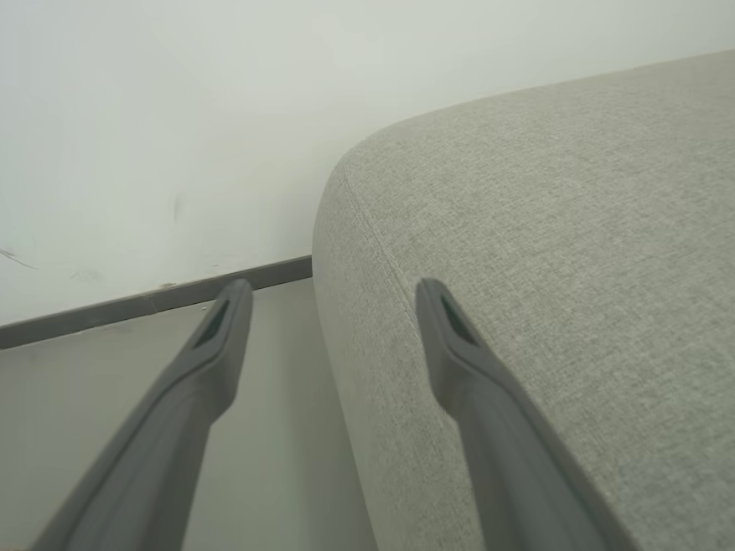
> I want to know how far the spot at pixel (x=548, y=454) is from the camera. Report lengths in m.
0.070
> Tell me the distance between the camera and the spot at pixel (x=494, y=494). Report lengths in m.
0.071
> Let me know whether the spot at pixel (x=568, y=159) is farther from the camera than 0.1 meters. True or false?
True
